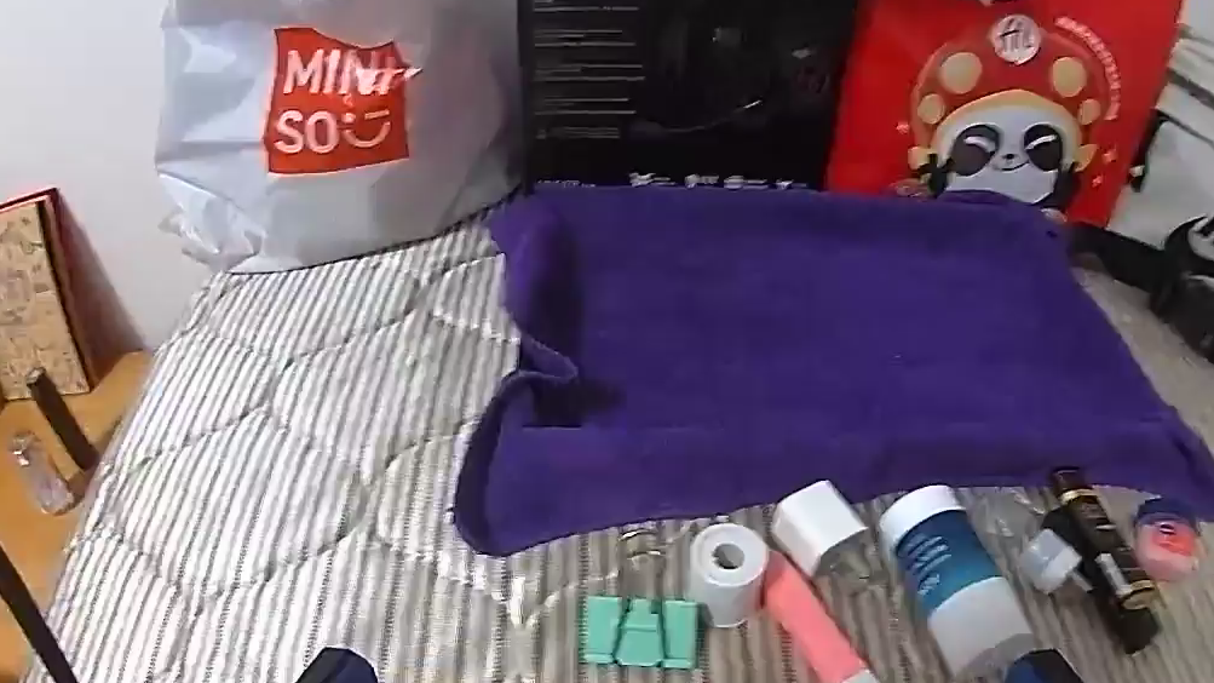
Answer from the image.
Prompt: Can you estimate how long the white tape roll at column 728, row 555 is?
Response: My estimate is 4.0 cm.

Prompt: For my lab report, what is the width of the white tape roll at column 728, row 555?
Response: 2.7 cm or so.

Prompt: Find the distance between the white Miniso bag at column 331, row 118 and the white tape roll at column 728, row 555.
Response: Somewhere around 30.8 cm.

Prompt: What's the as-the-crow-flies distance from the black box at column 680, row 9 to the pink tube at column 795, row 604?
Response: My estimate is 34.5 cm.

Prompt: Need the farther of the pink tube and the black box from the camera.
Response: I'd go with the black box.

Prompt: What depth would a depth sensor at the camera report for the white Miniso bag at column 331, row 118?
Response: Maybe 34.1 cm.

